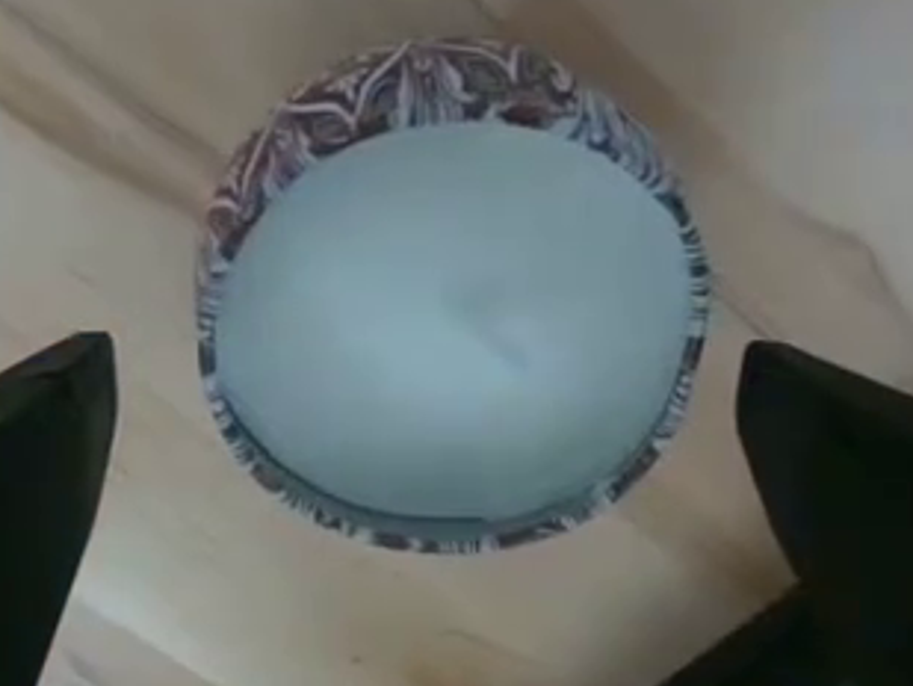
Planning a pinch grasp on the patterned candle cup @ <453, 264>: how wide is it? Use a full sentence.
A gripper closing on the patterned candle cup @ <453, 264> needs an opening of about 5.8cm.

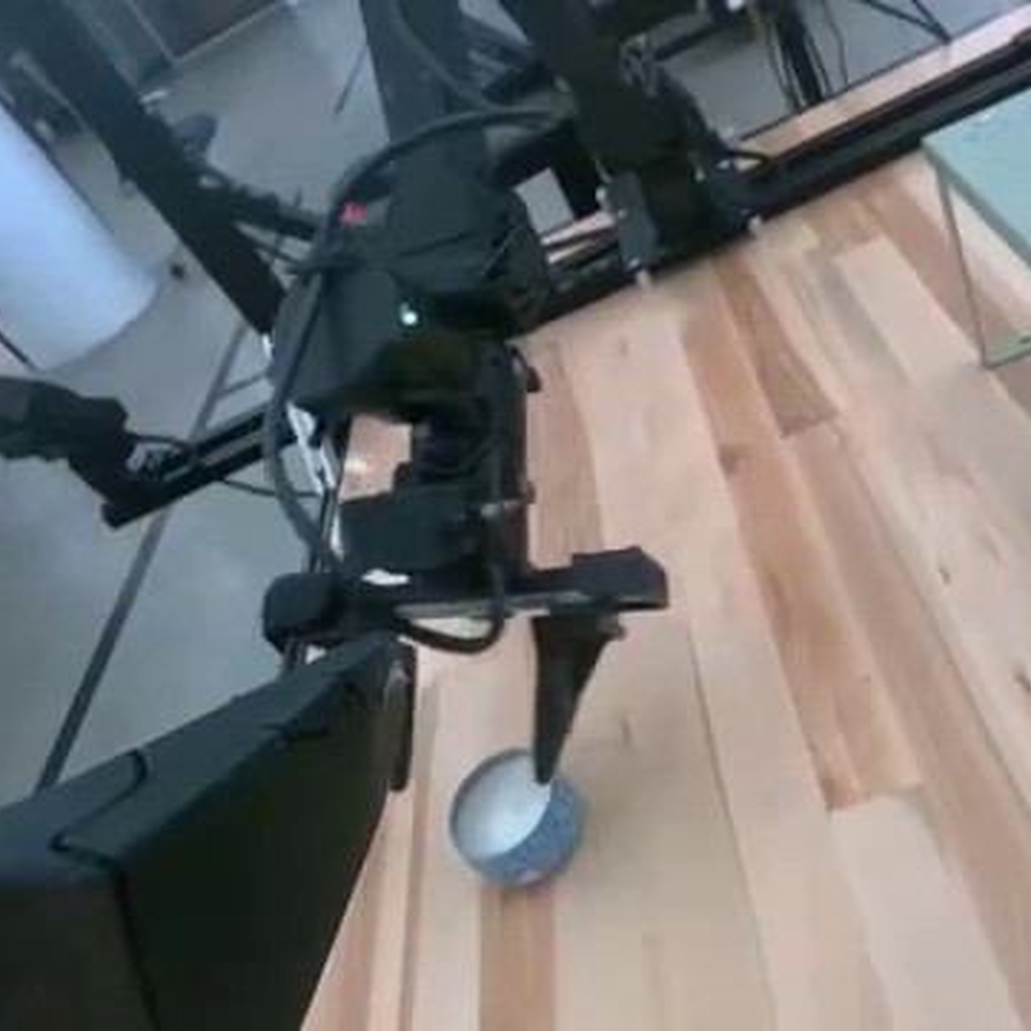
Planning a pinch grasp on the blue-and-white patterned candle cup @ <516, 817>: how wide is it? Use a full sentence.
A gripper closing on the blue-and-white patterned candle cup @ <516, 817> needs an opening of about 6.5cm.

